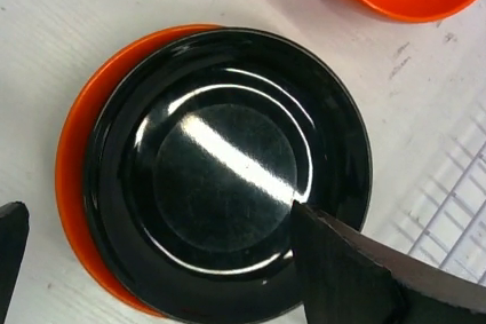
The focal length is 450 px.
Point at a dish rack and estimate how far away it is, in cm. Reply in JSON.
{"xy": [470, 222], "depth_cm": 30.1}
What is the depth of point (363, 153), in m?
0.23
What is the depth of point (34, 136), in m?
0.23
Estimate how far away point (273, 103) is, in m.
0.23
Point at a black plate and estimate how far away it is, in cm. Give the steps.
Location: (231, 125)
Opposite edges: (130, 290), (318, 59)
Size in pixels = sqrt((318 - 130)^2 + (290 - 59)^2) = 298 px
Actual size ≈ 14.8 cm
Distance from the camera = focal length * actual size / size in pixels = 450 * 14.8 / 298 = 22.3 cm
